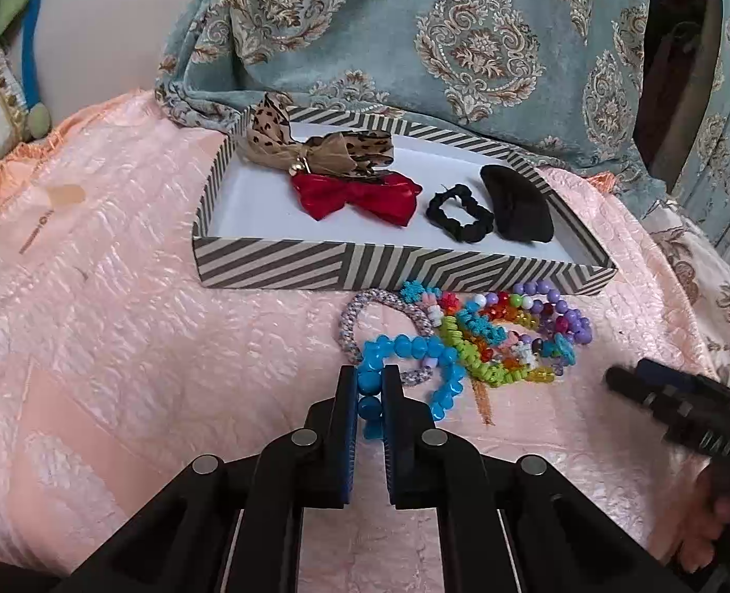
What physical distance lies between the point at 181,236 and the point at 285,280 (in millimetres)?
87

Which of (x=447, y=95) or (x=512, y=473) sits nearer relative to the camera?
(x=512, y=473)

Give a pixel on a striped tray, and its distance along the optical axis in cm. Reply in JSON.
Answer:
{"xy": [370, 269], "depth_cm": 17.2}

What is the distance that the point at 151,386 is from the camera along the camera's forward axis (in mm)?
118

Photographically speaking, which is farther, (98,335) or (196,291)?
(196,291)

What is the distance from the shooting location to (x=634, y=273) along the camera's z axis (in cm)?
29.7

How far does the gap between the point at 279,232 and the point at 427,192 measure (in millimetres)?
151

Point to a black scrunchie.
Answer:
(458, 216)

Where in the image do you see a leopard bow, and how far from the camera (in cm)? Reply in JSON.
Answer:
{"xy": [318, 149], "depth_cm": 23.5}

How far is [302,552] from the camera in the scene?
0.090m

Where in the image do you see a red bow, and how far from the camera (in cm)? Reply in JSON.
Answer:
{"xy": [355, 196], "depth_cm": 23.4}

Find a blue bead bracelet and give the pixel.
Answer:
(407, 355)

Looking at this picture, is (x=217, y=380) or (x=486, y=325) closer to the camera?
(x=217, y=380)

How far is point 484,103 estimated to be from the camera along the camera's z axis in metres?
0.400

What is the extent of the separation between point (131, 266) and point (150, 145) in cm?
21.9

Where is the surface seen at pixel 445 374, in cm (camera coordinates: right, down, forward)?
(4.1, 3.9, 15.5)

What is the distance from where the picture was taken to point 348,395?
0.330 feet

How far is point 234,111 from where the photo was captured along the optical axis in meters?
0.316

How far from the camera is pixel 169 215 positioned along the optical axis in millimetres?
192

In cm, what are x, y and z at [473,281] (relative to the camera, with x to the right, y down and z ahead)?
(6.9, -0.9, 19.6)

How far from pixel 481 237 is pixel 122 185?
11.27 inches

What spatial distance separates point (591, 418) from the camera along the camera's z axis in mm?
150
